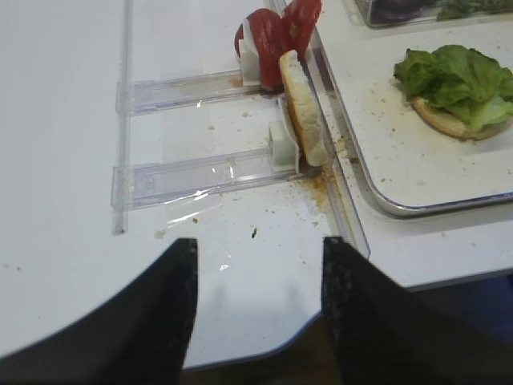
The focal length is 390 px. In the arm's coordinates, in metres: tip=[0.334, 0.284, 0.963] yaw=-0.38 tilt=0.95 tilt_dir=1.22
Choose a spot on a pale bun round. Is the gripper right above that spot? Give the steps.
Pale bun round: at (304, 108)
Spot straight below the gripper: (266, 362)
Error right in the image ≈ 0.035 m
Error up in the image ≈ 0.177 m
Image right, in the arm's axes = (cos(yaw), sin(yaw)) = (cos(-0.38), sin(-0.38)) = (0.929, -0.371)
Image up, in the arm's axes = (-sin(yaw), cos(yaw)) = (0.371, 0.929)
Move = error right × image right + error up × image up = 0.035 × (0.929, -0.371) + 0.177 × (0.371, 0.929) = (0.098, 0.151) m
Target = tip + move = (0.334, 0.284) + (0.098, 0.151) = (0.432, 0.435) m
Length of the move = √(0.098² + 0.151²) = 0.180 m
Lined up (within 0.02 m)? 0.180 ≥ 0.02, so no
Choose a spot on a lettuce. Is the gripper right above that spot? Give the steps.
Lettuce: at (457, 76)
Spot straight below the gripper: (266, 362)
Error right in the image ≈ 0.173 m
Error up in the image ≈ 0.219 m
Image right, in the arm's axes = (cos(yaw), sin(yaw)) = (cos(-0.38), sin(-0.38)) = (0.929, -0.371)
Image up, in the arm's axes = (-sin(yaw), cos(yaw)) = (0.371, 0.929)
Move = error right × image right + error up × image up = 0.173 × (0.929, -0.371) + 0.219 × (0.371, 0.929) = (0.242, 0.139) m
Target = tip + move = (0.334, 0.284) + (0.242, 0.139) = (0.576, 0.423) m
Length of the move = √(0.242² + 0.139²) = 0.279 m
Lined up (within 0.02 m)? 0.279 ≥ 0.02, so no
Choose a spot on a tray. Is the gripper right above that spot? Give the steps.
Tray: at (401, 204)
Spot straight below the gripper: (266, 362)
Error right in the image ≈ 0.114 m
Error up in the image ≈ 0.113 m
Image right, in the arm's axes = (cos(yaw), sin(yaw)) = (cos(-0.38), sin(-0.38)) = (0.929, -0.371)
Image up, in the arm's axes = (-sin(yaw), cos(yaw)) = (0.371, 0.929)
Move = error right × image right + error up × image up = 0.114 × (0.929, -0.371) + 0.113 × (0.371, 0.929) = (0.148, 0.063) m
Target = tip + move = (0.334, 0.284) + (0.148, 0.063) = (0.482, 0.347) m
Length of the move = √(0.148² + 0.063²) = 0.161 m
Lined up (within 0.02 m)? 0.161 ≥ 0.02, so no
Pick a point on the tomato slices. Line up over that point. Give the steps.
Tomato slices: at (276, 33)
Spot straight below the gripper: (266, 362)
Error right in the image ≈ 0.016 m
Error up in the image ≈ 0.282 m
Image right, in the arm's axes = (cos(yaw), sin(yaw)) = (cos(-0.38), sin(-0.38)) = (0.929, -0.371)
Image up, in the arm's axes = (-sin(yaw), cos(yaw)) = (0.371, 0.929)
Move = error right × image right + error up × image up = 0.016 × (0.929, -0.371) + 0.282 × (0.371, 0.929) = (0.119, 0.256) m
Target = tip + move = (0.334, 0.284) + (0.119, 0.256) = (0.453, 0.540) m
Length of the move = √(0.119² + 0.256²) = 0.282 m
Lined up before the move (within 0.02 m)? 0.282 ≥ 0.02, so no
